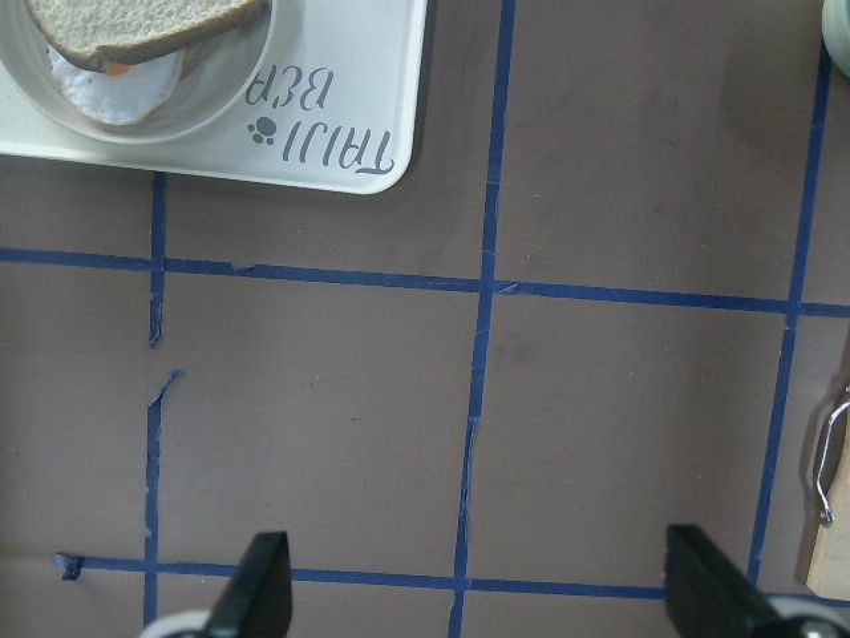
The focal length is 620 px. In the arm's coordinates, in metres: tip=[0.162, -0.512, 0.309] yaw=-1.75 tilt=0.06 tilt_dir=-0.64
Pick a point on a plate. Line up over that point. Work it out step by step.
Plate: pixel (226, 116)
Spot straight below the gripper: (434, 369)
Error right in the image ~ -0.147 m
Error up in the image ~ 0.190 m
Image right, in the arm's axes = (cos(yaw), sin(yaw)) = (cos(-1.75), sin(-1.75)) = (-0.178, -0.984)
Image up, in the arm's axes = (-sin(yaw), cos(yaw)) = (0.984, -0.178)
Move = error right * image right + error up * image up = -0.147 * (-0.178, -0.984) + 0.190 * (0.984, -0.178) = (0.213, 0.111) m
Target = tip + move = (0.162, -0.512) + (0.213, 0.111) = (0.375, -0.401) m
Distance to move = sqrt(0.213**2 + 0.111**2) = 0.240 m
Lined up before the move (within 0.02 m)? 0.240 >= 0.02, so no
